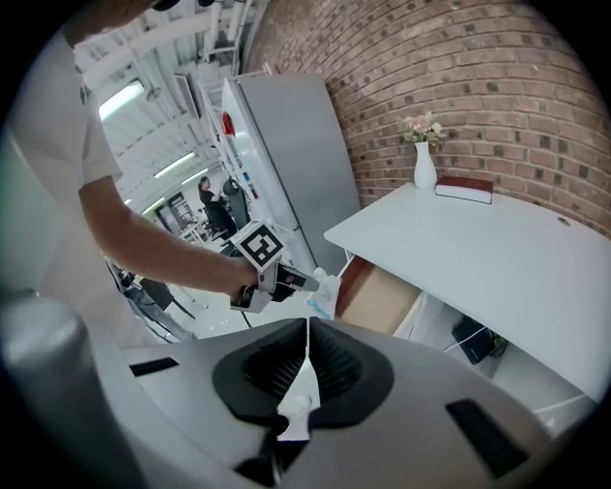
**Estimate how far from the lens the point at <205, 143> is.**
125.2in.

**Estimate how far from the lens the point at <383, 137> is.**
26.0in.

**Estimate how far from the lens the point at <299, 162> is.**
29.2in.

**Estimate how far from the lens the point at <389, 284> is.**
20.3in.

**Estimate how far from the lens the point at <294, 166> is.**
29.0in.

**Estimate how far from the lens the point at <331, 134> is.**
30.1in.

